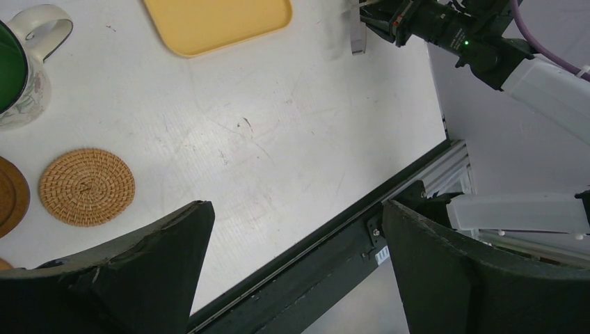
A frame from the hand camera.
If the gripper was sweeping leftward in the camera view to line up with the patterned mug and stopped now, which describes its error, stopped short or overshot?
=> stopped short
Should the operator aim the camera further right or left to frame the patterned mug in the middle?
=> left
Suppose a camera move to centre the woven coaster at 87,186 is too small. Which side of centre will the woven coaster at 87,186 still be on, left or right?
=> left
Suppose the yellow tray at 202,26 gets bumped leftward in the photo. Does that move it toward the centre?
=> no
